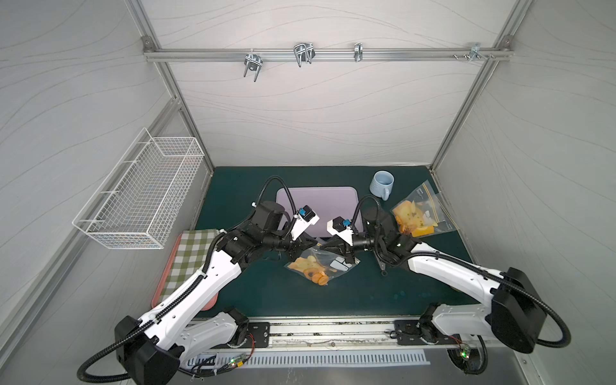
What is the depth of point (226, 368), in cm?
67.6
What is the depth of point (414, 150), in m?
1.183
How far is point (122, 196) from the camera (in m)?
0.651
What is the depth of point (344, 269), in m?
0.790
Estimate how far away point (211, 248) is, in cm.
50.0
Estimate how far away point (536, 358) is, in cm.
72.5
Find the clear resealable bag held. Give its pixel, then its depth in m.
(433, 217), 0.853 m
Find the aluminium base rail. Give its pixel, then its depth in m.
(333, 332), 0.769 m
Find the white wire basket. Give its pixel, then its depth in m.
(139, 203), 0.698 m
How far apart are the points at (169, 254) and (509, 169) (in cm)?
127.8
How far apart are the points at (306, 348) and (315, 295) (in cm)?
16.0
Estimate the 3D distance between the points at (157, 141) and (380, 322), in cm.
96.0
